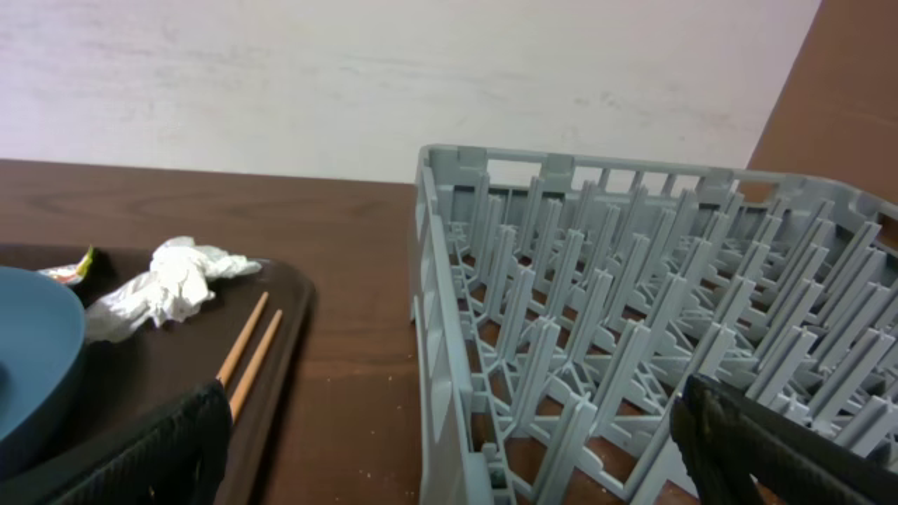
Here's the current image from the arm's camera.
How far are the pincers' tips from the blue bowl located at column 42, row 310 in cm? Just the number. -> 32.0
